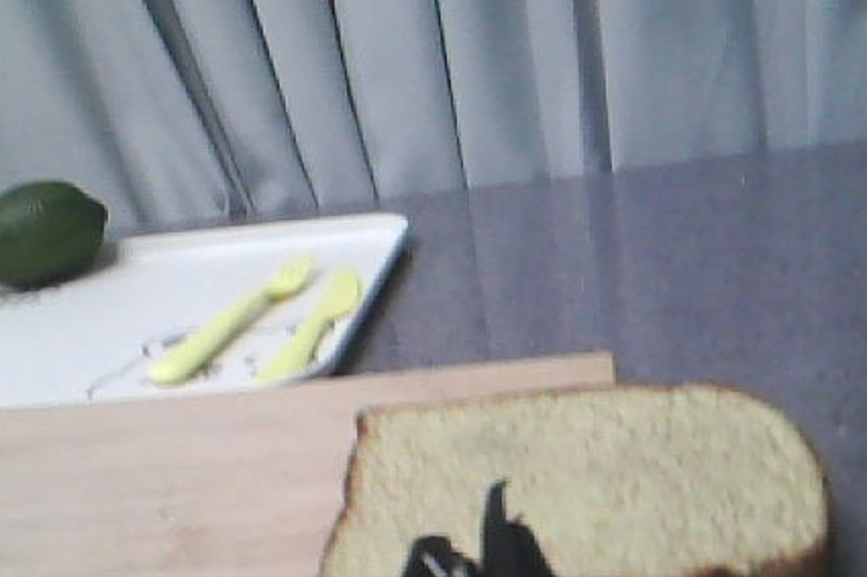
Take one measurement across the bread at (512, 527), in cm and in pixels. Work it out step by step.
Real size ~ 13.7 cm
Endpoints: (328, 546), (825, 497)
Size in pixels = sqrt((825 - 328)**2 + (546 - 497)**2) = 499 px
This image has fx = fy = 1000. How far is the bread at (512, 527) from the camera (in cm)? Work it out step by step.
Distance = focal length * real size / size in pixels = 1000 * 13.7 / 499 = 27.5 cm
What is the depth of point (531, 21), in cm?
73.8
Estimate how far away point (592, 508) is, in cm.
27.9
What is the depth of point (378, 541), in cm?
27.9
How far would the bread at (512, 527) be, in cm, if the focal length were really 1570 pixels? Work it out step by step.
Distance = focal length * real size / size in pixels = 1570 * 13.7 / 499 = 43.1 cm
